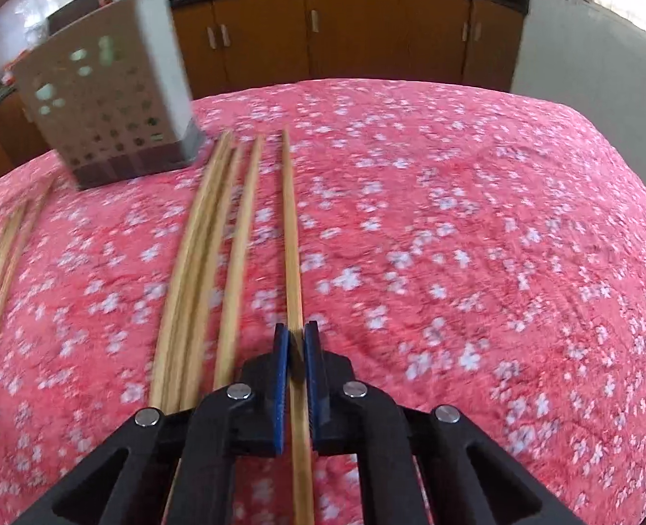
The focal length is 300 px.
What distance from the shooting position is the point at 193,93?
45.14 inches

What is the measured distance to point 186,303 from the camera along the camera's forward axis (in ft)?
0.455

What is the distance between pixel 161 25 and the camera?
13.4 centimetres

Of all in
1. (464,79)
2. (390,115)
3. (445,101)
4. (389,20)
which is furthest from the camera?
(464,79)

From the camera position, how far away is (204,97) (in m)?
1.174

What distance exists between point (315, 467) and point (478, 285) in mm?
116

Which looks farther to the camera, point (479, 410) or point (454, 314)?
point (454, 314)

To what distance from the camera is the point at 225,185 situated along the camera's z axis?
0.189 metres

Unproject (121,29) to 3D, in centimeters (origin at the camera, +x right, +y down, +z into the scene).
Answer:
(-11.9, -14.4, 10.8)

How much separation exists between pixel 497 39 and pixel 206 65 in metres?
1.476

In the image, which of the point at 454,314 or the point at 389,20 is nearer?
the point at 454,314

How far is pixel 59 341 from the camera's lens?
12.1 cm

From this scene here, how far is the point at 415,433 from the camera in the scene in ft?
0.225

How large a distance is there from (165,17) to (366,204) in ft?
0.648

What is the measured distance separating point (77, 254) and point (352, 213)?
0.193m

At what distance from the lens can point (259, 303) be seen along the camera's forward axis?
0.141 metres

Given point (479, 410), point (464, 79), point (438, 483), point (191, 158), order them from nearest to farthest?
point (438, 483) < point (479, 410) < point (191, 158) < point (464, 79)

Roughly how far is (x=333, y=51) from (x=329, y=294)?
1362 mm

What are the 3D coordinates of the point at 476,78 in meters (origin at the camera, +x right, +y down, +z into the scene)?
(0.865, -0.988, 1.245)

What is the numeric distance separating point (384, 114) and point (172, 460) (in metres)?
0.290

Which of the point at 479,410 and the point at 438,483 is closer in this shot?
the point at 438,483

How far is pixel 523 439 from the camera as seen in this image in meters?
0.096

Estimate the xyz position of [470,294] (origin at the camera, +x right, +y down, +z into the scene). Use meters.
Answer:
(0.076, 0.016, 0.139)
